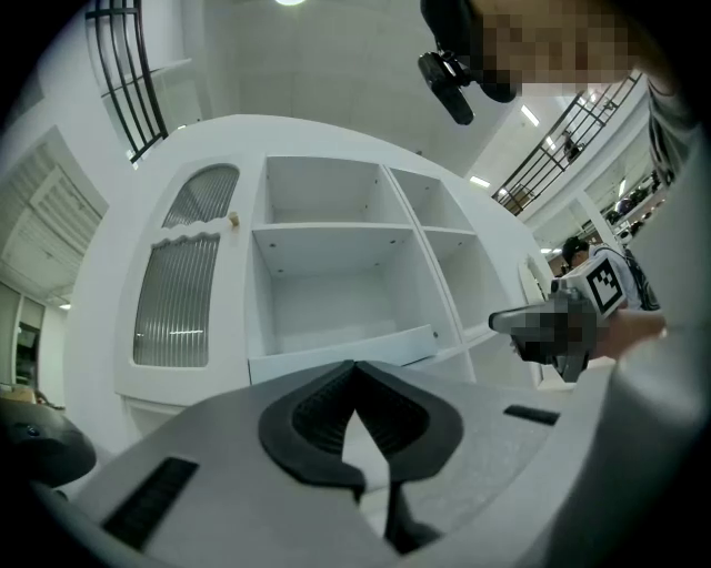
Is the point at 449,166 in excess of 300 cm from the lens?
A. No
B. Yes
B. Yes

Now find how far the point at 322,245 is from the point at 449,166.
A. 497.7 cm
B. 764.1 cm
A. 497.7 cm

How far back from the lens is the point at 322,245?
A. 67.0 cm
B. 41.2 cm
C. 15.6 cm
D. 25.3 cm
B. 41.2 cm

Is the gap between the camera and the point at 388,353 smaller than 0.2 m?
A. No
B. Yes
A. No

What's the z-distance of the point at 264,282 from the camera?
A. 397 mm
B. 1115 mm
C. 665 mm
A. 397 mm

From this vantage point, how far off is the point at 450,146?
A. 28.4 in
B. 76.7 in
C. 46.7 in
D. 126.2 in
D. 126.2 in

